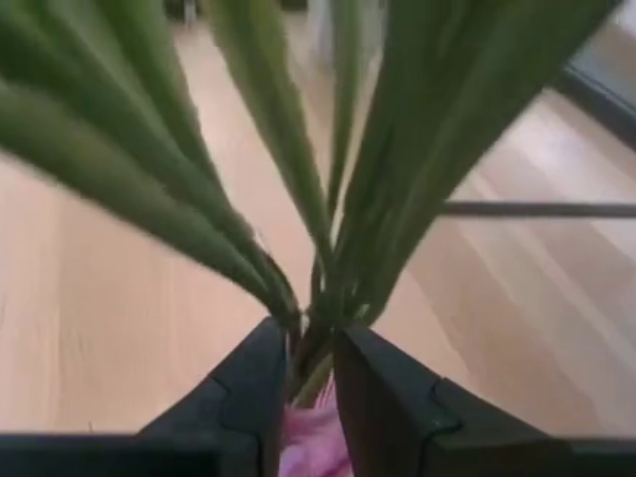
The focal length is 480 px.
offset fingertips→the pink vase, gripper frame, all three axes Answer: 3 millimeters right, then 39 millimeters down, then 7 millimeters forward
